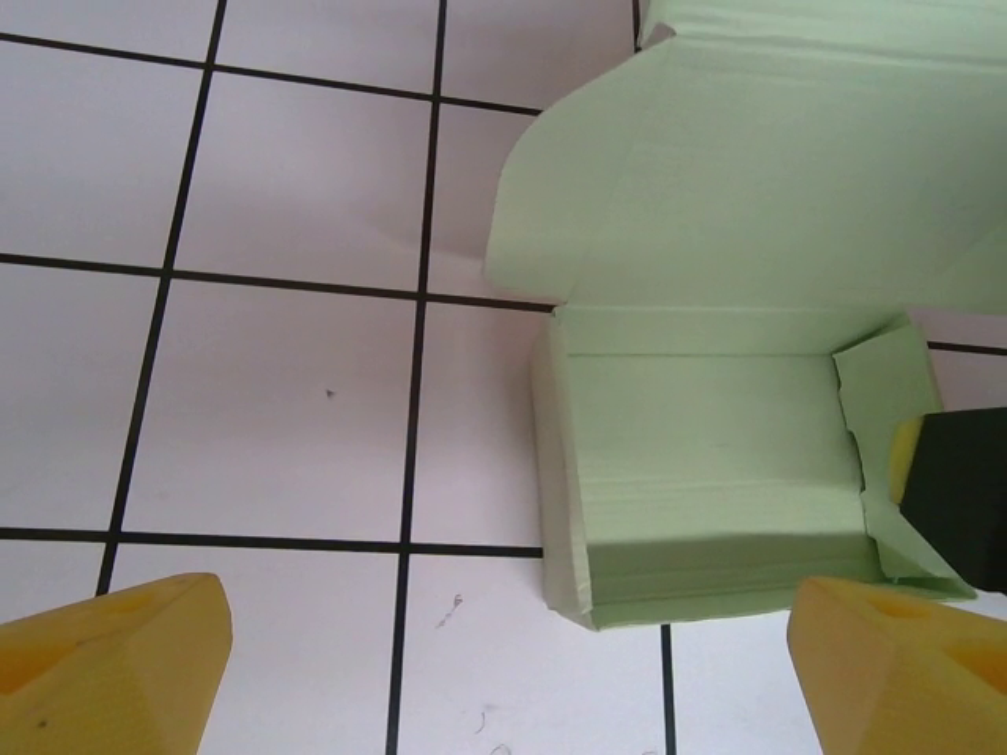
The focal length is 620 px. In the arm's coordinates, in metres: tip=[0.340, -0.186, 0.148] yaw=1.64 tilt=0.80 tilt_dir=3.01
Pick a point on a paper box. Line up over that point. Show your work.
Paper box: at (740, 205)
Going straight down, the gripper lands at: (429, 594)
Offset right in the image ≈ 0.071 m
Offset up in the image ≈ 0.102 m
Image right, in the arm's axes = (cos(yaw), sin(yaw)) = (cos(1.64), sin(1.64)) = (-0.069, 0.998)
Image up, in the arm's axes = (-sin(yaw), cos(yaw)) = (-0.998, -0.069)
Move = offset right * image right + offset up * image up = 0.071 * (-0.069, 0.998) + 0.102 * (-0.998, -0.069) = (-0.107, 0.064) m
Target = tip + move = (0.340, -0.186) + (-0.107, 0.064) = (0.233, -0.122) m
Length of the move = sqrt((-0.107)^2 + 0.064^2) = 0.125 m
Lined up already (within 0.02 m)? 0.125 >= 0.02, so no
